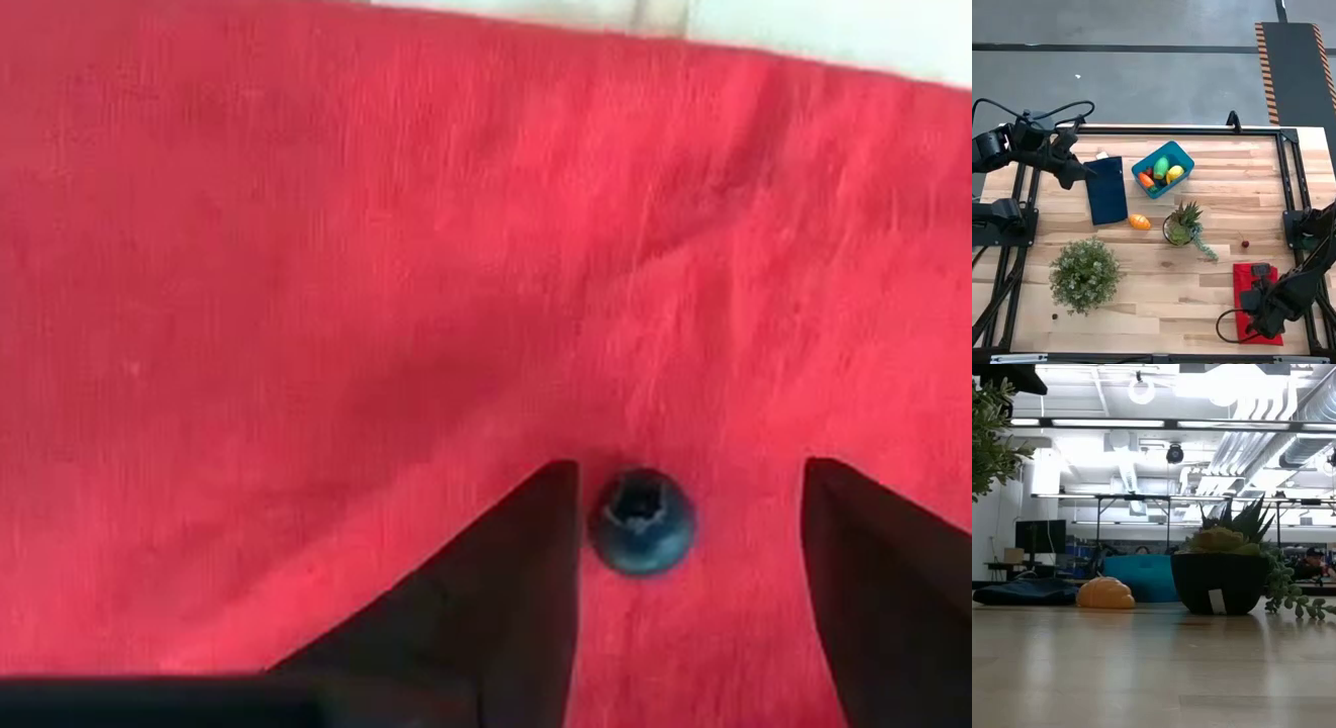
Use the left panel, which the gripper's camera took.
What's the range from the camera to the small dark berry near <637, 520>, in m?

About 0.115 m from the camera.

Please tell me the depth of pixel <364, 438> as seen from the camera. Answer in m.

About 0.124 m from the camera.

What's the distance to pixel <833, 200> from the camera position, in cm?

10.7 cm.

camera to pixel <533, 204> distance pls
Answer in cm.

11.3 cm.

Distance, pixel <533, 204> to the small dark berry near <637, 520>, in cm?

Around 4.4 cm, point to point.

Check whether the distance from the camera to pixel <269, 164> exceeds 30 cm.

No.

